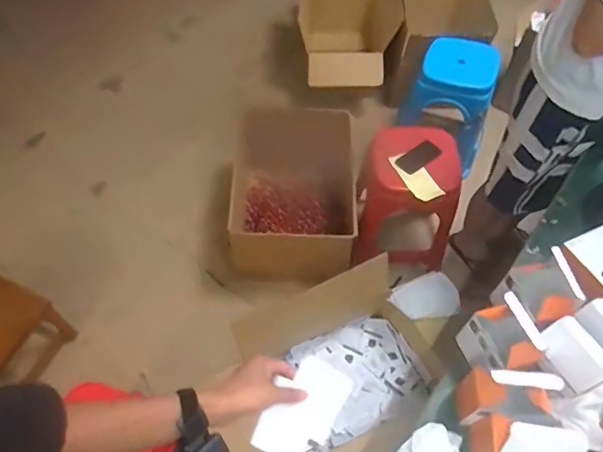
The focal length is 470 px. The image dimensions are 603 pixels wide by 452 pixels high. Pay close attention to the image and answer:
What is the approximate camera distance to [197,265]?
65.23 inches

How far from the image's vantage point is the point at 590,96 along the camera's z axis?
1.024 metres

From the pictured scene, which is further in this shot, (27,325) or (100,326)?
(100,326)

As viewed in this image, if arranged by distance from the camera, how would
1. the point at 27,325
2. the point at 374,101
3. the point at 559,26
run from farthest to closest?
the point at 374,101 > the point at 27,325 > the point at 559,26

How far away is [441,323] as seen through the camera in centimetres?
139.7

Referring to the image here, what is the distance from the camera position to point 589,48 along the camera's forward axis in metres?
0.918

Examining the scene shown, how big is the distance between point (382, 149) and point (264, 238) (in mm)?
480

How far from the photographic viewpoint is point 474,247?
5.736 ft

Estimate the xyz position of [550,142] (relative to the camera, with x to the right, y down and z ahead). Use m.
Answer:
(0.561, -0.186, 1.129)

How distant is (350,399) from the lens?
1.377 metres

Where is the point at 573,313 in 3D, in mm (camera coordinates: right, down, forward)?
(415, 135, 752)

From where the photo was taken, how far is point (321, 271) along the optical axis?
1609 millimetres

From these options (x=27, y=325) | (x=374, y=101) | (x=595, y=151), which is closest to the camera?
(x=595, y=151)

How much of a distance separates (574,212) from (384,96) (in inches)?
49.24

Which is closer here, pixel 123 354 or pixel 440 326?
pixel 440 326

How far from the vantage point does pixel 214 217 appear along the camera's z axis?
5.591 ft

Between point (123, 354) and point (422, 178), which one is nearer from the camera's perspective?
point (422, 178)

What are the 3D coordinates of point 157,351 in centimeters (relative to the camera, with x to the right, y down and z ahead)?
(-51.9, 45.1, 161.8)

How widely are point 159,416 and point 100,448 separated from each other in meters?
0.068

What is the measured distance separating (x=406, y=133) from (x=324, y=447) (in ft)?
3.213

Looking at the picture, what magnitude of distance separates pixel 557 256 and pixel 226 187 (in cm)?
118.5

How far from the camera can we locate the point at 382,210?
4.929 ft

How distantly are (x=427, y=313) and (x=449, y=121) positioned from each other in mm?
1115
